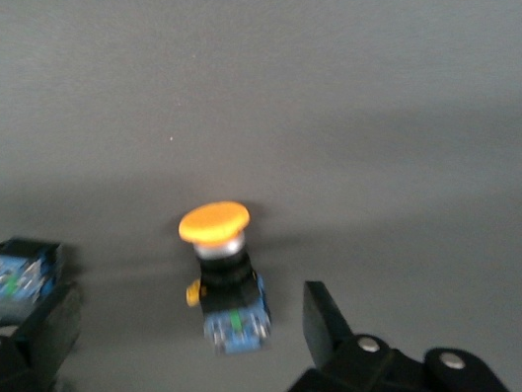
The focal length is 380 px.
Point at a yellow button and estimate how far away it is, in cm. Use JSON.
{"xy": [213, 223], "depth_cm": 20.1}
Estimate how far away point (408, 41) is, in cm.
19.9
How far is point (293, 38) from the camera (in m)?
0.203
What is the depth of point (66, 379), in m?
0.254
